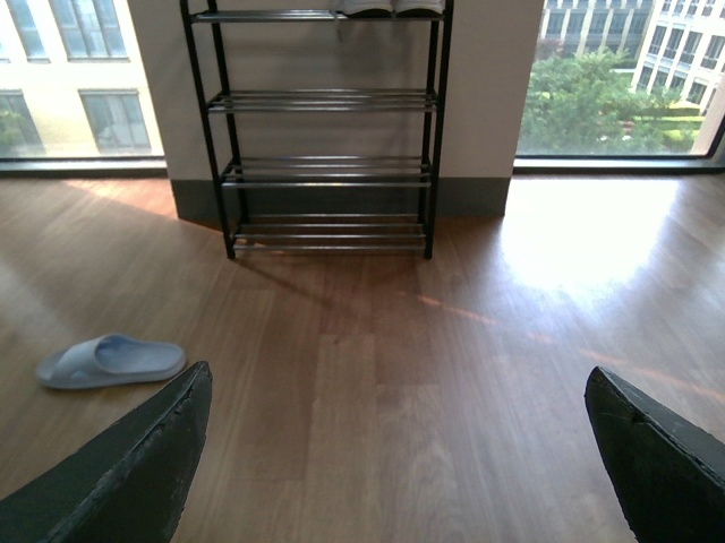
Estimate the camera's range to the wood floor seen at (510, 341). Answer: Approximately 34 inches.
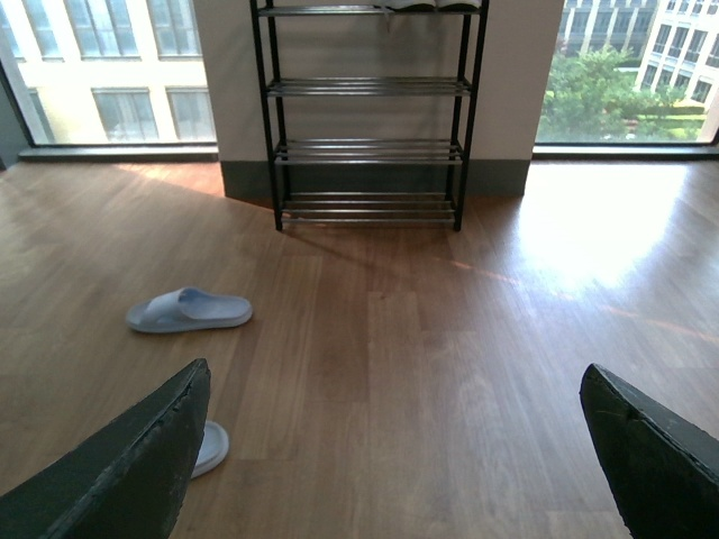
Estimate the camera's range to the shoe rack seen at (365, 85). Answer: Approximately 46 inches.
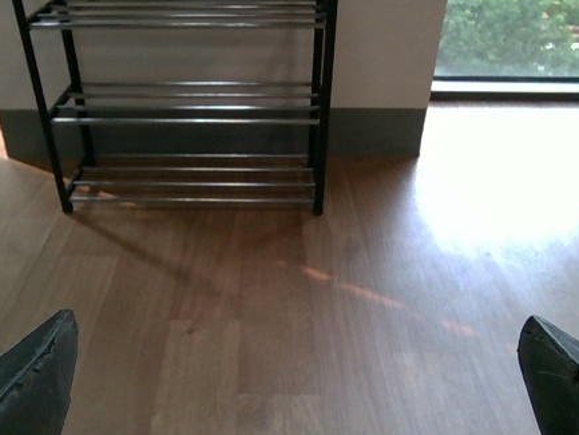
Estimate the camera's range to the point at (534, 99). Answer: Approximately 62 inches.
